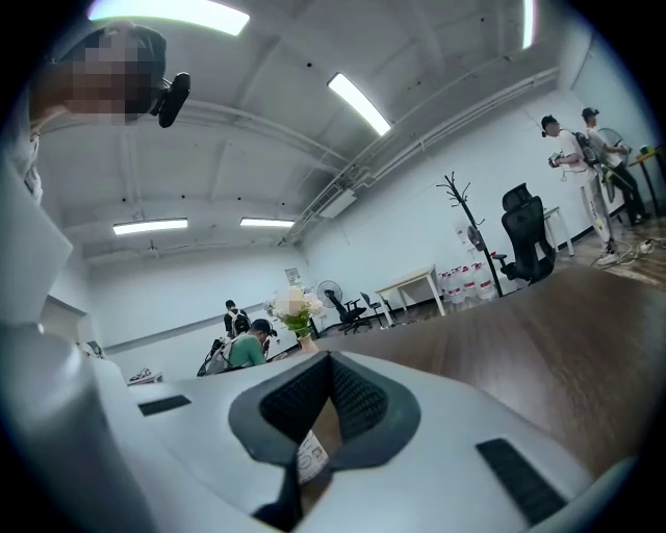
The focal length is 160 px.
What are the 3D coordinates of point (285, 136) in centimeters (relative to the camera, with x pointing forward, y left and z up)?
(194.7, 73.4, 211.1)

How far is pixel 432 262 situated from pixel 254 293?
3.85 m

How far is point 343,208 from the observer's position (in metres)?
3.55

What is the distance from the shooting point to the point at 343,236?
386.4cm

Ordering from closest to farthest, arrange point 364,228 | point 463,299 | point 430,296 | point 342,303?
point 463,299
point 430,296
point 364,228
point 342,303

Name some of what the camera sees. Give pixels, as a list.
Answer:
- small white tag (309, 458)

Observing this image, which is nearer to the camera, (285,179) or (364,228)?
(285,179)

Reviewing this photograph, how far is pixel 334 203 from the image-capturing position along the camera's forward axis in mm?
3216

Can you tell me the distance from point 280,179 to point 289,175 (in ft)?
0.65

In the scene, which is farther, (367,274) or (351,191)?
(367,274)

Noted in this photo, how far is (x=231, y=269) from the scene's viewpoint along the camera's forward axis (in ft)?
10.81

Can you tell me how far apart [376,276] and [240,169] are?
10.901ft

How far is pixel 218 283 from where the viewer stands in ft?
9.79

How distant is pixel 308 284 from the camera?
15.524 feet

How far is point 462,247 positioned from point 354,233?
2271 mm

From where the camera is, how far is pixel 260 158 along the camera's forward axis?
209.5 cm

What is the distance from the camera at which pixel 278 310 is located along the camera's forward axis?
432 millimetres

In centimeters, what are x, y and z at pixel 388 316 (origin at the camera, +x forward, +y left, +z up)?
(247.8, -91.7, -72.5)
